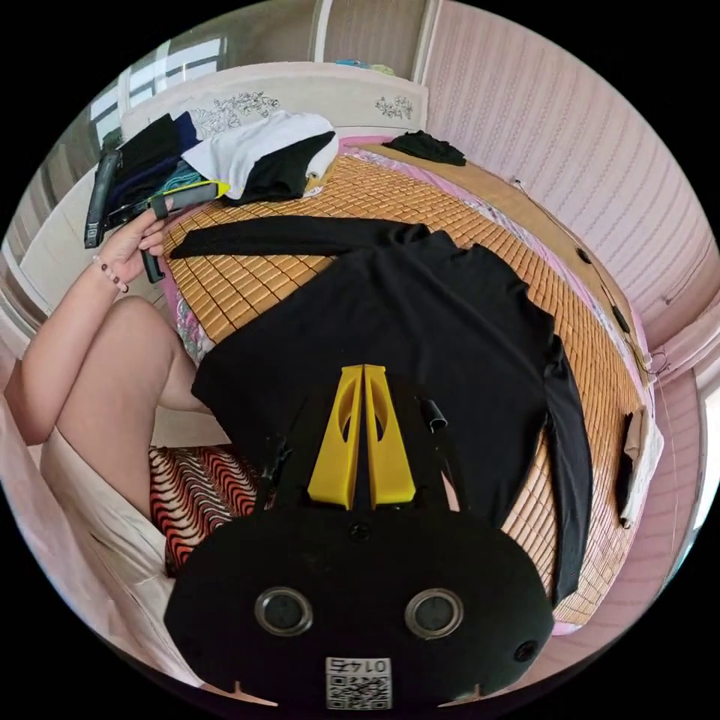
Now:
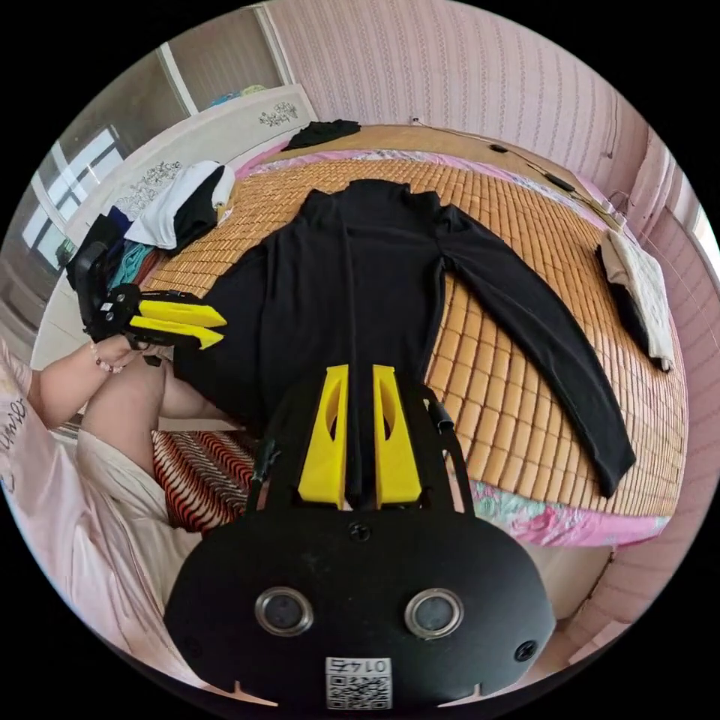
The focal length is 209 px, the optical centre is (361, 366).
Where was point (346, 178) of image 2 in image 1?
[462, 229]
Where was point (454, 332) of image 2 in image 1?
[531, 492]
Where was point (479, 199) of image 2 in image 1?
[572, 331]
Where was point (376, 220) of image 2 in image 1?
[499, 322]
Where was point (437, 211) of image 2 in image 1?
[550, 344]
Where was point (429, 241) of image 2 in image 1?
[537, 380]
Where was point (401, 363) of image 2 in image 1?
[491, 515]
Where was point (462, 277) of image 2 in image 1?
[550, 435]
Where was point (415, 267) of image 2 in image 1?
[523, 410]
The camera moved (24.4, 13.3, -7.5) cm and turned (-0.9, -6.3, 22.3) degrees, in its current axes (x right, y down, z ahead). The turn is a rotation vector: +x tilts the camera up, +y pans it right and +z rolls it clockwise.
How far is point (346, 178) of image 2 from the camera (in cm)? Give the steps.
Same point in image 1: (462, 229)
Lens distortion: too large to triangulate
Depth by eye: about 56.1 cm
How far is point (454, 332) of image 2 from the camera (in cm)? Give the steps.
Same point in image 1: (531, 492)
Lens distortion: too large to triangulate
Depth by eye: about 29.2 cm
